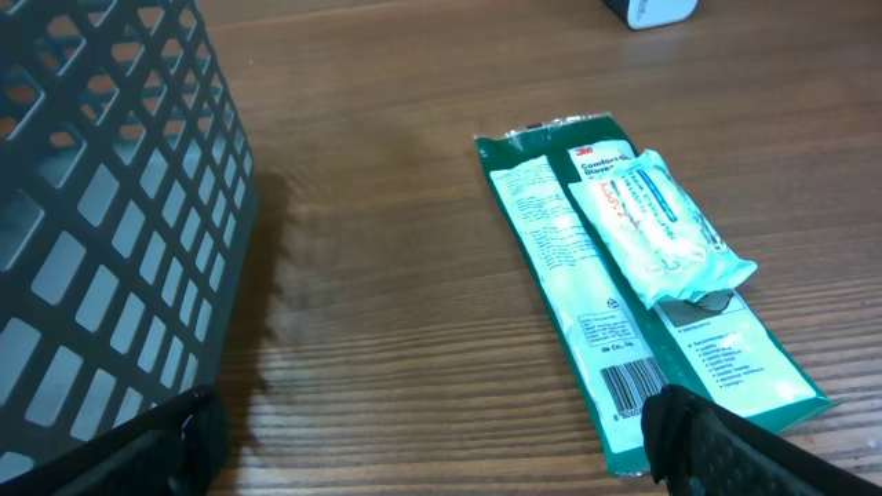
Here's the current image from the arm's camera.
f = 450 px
**Question:** How far must I push the gripper forward so the fingertips line up with the packet at (699, 345) (millimeters)? Reply in plain English.
**Answer:** 157 mm from the fingertips.

**Question:** How big is the sideways gap from the hand to the packet at (699, 345), and which way (millimeters)? Reply in plain English.
**Answer:** My estimate is 164 mm right.

